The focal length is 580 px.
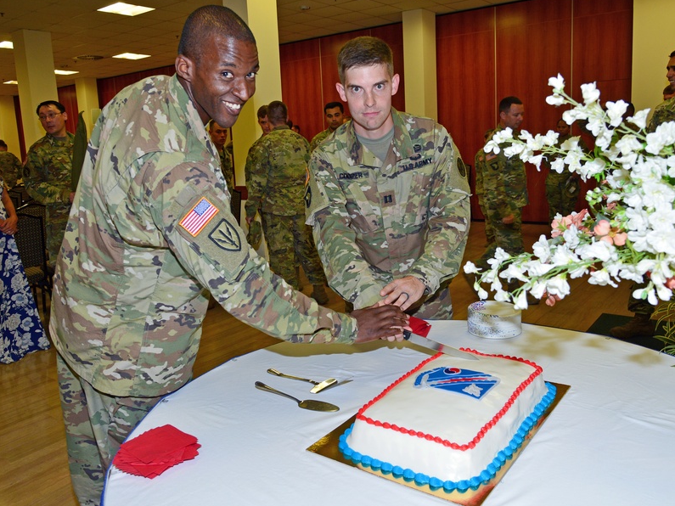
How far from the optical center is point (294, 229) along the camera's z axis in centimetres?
528

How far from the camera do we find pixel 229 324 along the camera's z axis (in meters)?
4.62

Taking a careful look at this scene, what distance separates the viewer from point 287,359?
1621 millimetres

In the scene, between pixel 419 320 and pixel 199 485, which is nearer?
pixel 199 485

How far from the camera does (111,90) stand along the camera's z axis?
14.1m

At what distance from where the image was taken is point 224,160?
5994 millimetres

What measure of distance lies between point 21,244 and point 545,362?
410 centimetres

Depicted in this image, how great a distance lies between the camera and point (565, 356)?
1536 mm

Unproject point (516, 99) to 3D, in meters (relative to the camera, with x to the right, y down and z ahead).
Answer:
(1.51, -1.29, 4.81)

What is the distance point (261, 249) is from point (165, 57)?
7170mm

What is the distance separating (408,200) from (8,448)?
2.29 meters

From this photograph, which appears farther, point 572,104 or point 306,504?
point 306,504

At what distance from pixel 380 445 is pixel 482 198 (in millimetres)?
4314

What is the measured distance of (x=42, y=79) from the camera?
8697mm

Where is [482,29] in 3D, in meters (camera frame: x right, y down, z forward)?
(2.16, -3.33, 8.48)

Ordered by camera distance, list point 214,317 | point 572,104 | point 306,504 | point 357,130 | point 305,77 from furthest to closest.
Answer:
point 305,77 > point 214,317 > point 357,130 > point 306,504 > point 572,104

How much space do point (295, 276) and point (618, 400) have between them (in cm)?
428

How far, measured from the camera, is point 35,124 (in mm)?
8939

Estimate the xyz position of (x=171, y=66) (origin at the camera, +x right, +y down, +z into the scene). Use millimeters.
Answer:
(-3617, -4078, 12673)

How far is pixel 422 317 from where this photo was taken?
2140 mm

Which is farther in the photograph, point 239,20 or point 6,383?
point 6,383

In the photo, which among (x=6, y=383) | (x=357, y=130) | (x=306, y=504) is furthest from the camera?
(x=6, y=383)

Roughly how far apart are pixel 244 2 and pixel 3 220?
3.08 meters
